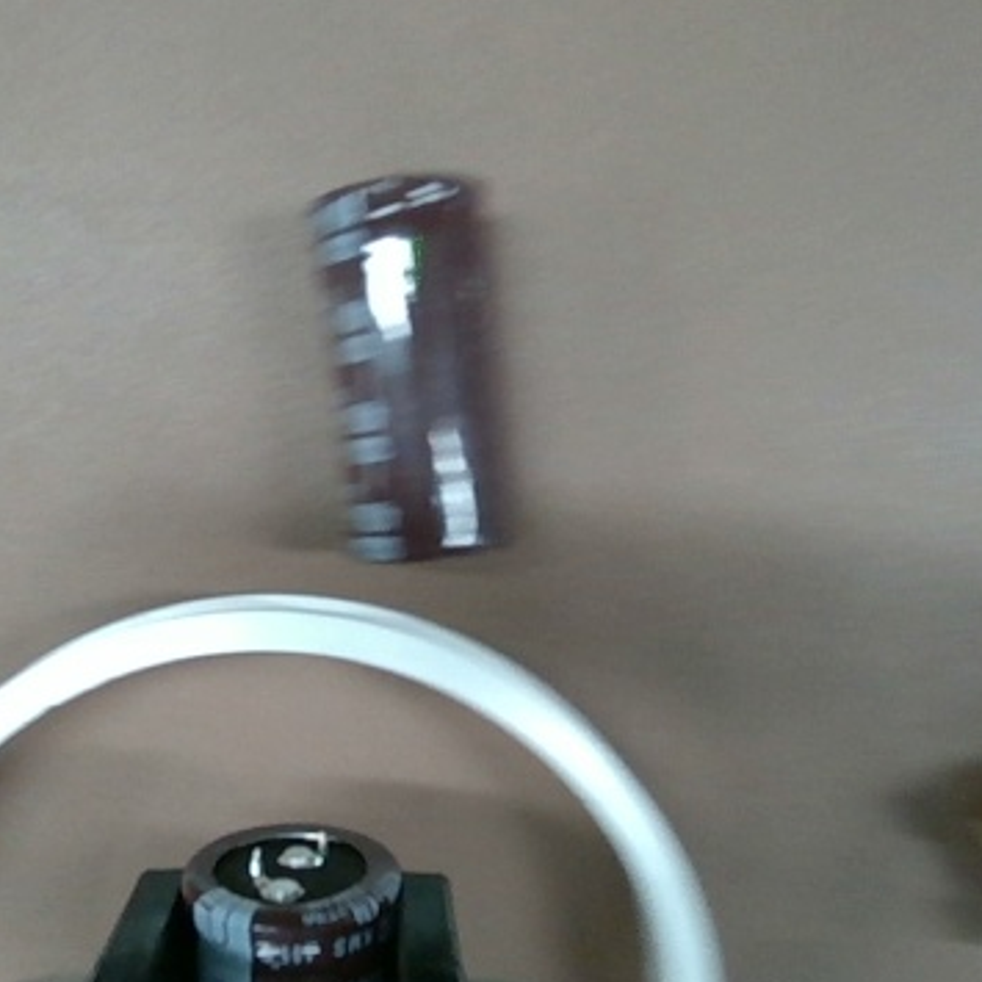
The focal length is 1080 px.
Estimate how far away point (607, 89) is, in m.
0.192
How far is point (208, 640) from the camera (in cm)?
18.4
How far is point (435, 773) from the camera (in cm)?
20.8
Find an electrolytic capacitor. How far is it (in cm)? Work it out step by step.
Location: (399, 239)
Edge pixels: (392, 179), (436, 555)
Size in the image = √((436 − 392)² + (555 − 179)²) = 379 px
True size ≈ 6.1 cm
Depth = focal length × true size ÷ size in the image = 1080 × 6.1 ÷ 379 = 17.4 cm
